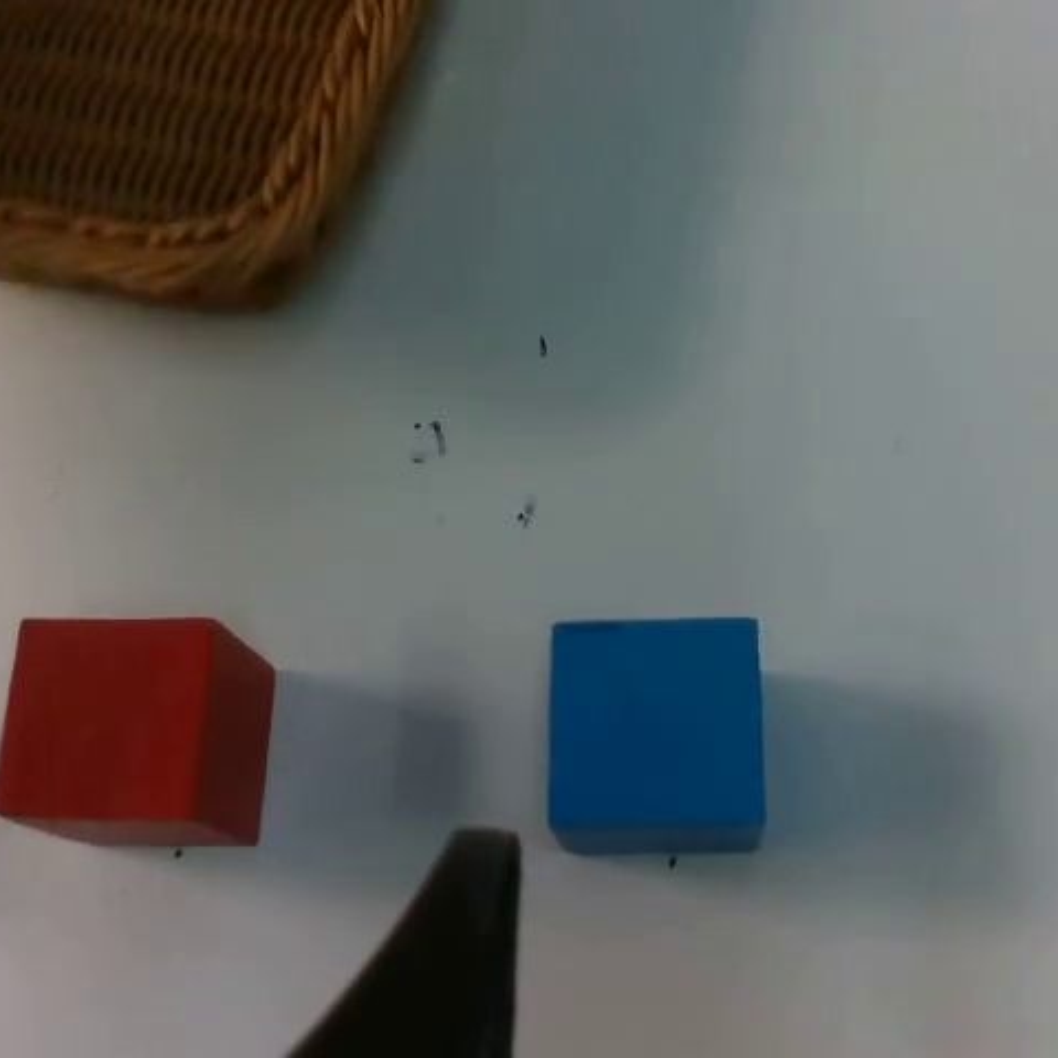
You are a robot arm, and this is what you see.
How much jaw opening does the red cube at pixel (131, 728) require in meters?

0.068

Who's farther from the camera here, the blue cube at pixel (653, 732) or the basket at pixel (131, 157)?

basket

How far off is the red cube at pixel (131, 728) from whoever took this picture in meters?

0.327

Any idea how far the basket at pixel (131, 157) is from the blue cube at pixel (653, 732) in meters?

0.265

